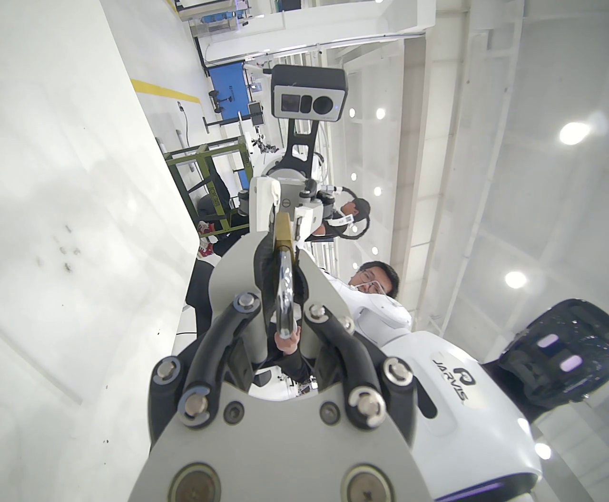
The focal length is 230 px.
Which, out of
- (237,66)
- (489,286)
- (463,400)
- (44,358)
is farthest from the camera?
(237,66)

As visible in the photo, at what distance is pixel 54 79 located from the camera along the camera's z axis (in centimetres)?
25.4

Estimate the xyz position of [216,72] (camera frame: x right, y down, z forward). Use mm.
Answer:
(-1499, -3762, 4551)

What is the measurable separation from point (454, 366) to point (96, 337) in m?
0.525

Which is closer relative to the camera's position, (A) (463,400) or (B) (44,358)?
(B) (44,358)

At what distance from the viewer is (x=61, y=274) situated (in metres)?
0.227

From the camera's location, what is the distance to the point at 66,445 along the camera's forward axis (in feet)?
0.607

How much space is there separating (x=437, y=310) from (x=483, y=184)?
252.3 centimetres

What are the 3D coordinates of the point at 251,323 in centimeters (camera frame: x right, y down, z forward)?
(-1.4, 2.7, 8.7)

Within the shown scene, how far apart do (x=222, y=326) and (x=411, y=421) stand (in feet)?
0.213

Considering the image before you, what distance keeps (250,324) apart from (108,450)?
30.0 centimetres

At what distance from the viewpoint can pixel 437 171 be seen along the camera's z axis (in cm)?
366.3

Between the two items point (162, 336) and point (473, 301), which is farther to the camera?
point (473, 301)

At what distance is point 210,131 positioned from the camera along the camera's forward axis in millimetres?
4022

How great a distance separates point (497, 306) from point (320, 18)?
5.293m

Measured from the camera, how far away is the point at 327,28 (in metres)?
3.554

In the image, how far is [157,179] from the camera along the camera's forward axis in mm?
506

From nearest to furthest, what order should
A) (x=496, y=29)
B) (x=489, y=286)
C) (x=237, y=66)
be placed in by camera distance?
(x=496, y=29) → (x=489, y=286) → (x=237, y=66)

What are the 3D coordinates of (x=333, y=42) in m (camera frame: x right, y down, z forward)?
(0.758, -3.571, 3.659)

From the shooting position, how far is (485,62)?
2595 millimetres

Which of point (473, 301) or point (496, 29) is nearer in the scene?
point (496, 29)

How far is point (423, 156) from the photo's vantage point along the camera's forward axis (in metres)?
3.556

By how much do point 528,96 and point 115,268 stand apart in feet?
12.808
